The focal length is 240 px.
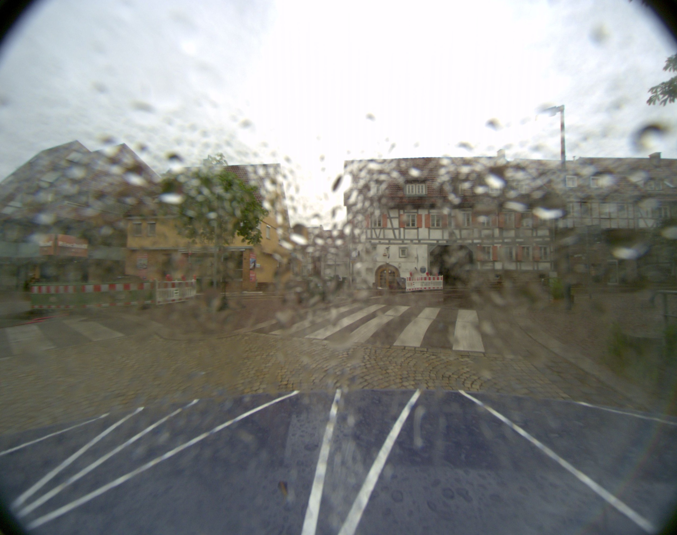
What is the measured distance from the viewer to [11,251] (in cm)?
1948

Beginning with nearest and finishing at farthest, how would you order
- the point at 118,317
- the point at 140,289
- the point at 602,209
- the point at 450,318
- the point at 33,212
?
the point at 450,318 < the point at 118,317 < the point at 140,289 < the point at 33,212 < the point at 602,209

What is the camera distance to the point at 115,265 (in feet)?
83.8

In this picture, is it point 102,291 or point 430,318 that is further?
point 102,291

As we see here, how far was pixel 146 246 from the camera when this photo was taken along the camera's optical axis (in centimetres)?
1968

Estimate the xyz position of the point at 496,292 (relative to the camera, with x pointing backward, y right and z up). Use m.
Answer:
(-19.50, 12.84, -1.87)

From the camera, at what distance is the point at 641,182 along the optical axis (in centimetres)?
2103

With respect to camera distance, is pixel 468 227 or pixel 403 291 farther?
pixel 468 227

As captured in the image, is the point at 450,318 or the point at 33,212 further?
the point at 33,212

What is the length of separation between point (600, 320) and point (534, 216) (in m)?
17.1

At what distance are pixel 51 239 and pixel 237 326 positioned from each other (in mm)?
22631

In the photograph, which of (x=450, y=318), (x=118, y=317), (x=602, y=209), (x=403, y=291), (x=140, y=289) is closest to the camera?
(x=450, y=318)

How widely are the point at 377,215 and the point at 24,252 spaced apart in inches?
1166

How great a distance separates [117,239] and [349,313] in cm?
2627

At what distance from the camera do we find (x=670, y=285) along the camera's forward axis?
19.9 m

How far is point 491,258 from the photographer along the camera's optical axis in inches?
790

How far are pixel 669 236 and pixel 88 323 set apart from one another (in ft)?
51.1

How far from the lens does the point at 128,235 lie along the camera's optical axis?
19.9m

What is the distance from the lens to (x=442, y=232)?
19.7m

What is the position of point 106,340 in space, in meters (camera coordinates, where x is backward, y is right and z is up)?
(-5.64, -5.53, -1.66)

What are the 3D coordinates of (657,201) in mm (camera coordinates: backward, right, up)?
(-19566, 26158, 5689)

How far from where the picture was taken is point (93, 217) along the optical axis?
2003cm

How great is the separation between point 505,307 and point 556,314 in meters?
1.99
